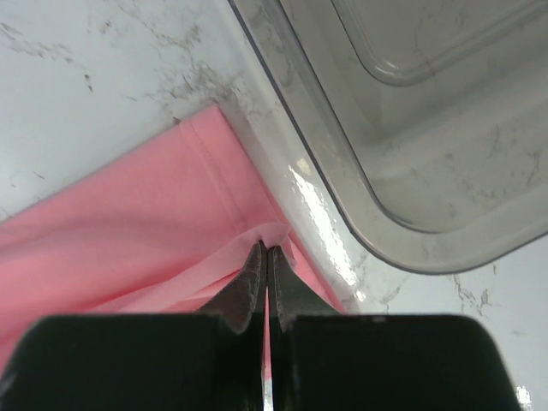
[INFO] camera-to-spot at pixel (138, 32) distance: 18.0 cm
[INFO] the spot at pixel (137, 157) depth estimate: 19.1 cm
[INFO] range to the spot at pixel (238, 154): 19.2 cm
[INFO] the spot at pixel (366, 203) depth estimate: 12.1 cm
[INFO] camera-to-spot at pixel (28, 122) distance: 18.7 cm
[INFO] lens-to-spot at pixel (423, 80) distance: 19.2 cm
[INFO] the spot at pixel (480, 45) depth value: 18.9 cm
